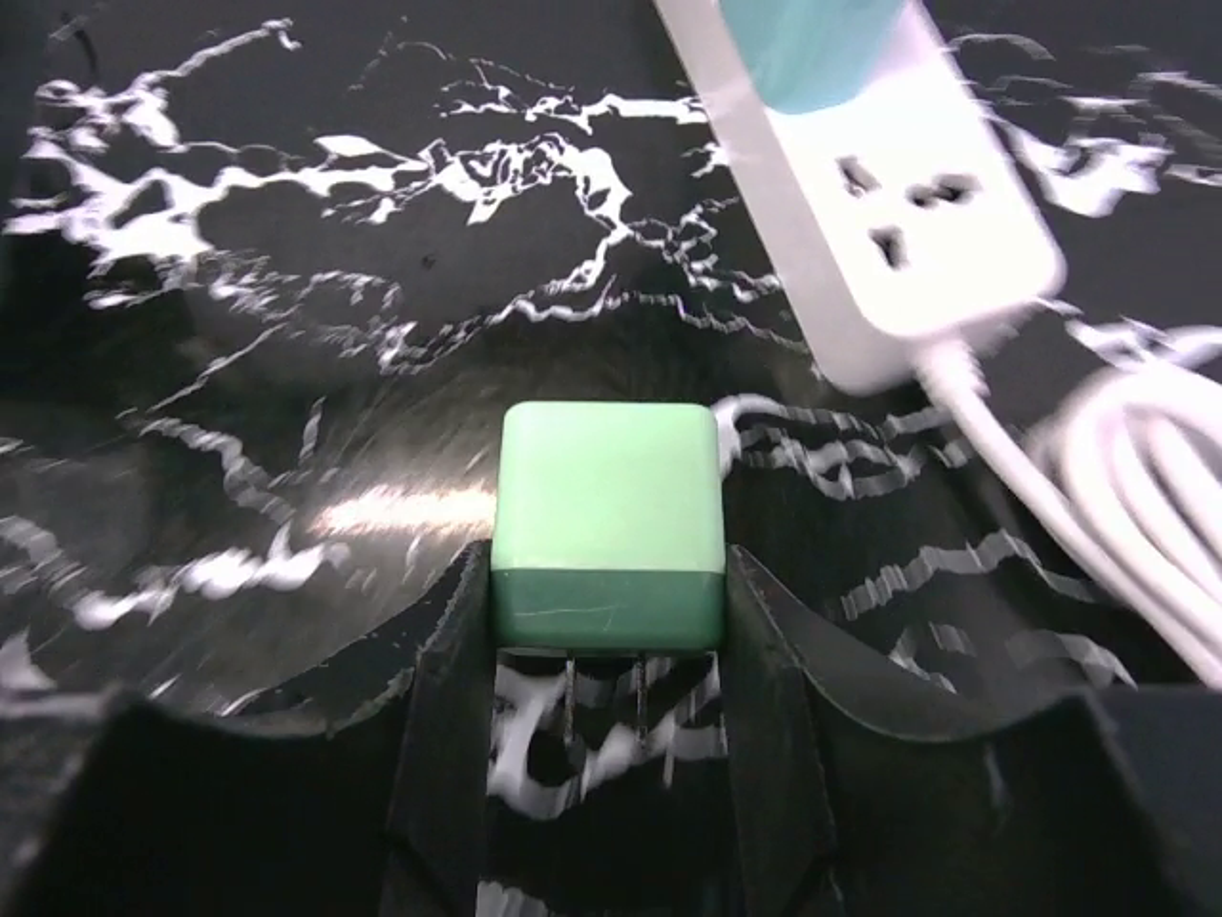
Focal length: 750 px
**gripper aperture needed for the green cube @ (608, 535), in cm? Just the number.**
3.9

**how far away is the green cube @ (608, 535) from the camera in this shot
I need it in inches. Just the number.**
5.0

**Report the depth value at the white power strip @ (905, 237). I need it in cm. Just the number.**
16.5

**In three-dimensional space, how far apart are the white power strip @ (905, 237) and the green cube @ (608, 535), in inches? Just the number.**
3.9

